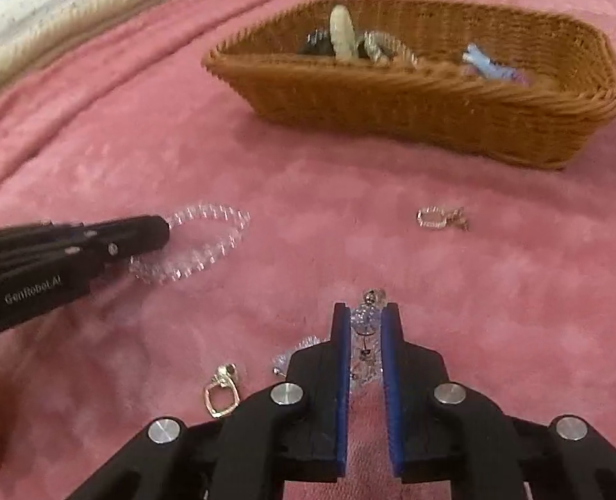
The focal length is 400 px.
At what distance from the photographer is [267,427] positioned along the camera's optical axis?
0.073 meters

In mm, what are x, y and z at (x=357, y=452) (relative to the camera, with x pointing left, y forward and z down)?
(-15, 123, 70)

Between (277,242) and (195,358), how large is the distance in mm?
72

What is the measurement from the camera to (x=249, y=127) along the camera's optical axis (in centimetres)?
29.1

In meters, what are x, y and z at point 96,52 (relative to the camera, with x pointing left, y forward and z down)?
(0.380, 0.549, -0.326)

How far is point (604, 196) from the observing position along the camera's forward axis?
177 millimetres

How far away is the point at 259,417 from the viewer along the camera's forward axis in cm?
7.6

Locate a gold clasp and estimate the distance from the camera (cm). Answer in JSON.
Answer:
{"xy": [221, 393], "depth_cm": 14.9}

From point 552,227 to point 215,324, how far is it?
0.170 meters

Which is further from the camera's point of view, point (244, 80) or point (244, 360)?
point (244, 80)

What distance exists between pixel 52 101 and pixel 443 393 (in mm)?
597

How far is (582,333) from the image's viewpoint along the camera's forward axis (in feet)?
0.429

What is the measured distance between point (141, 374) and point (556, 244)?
203 millimetres

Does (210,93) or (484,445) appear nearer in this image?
(484,445)

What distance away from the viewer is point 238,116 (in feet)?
1.015

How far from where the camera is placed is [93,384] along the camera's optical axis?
0.522ft

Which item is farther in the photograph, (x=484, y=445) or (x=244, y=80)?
(x=244, y=80)

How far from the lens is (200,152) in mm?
278

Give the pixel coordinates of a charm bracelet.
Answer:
(365,338)
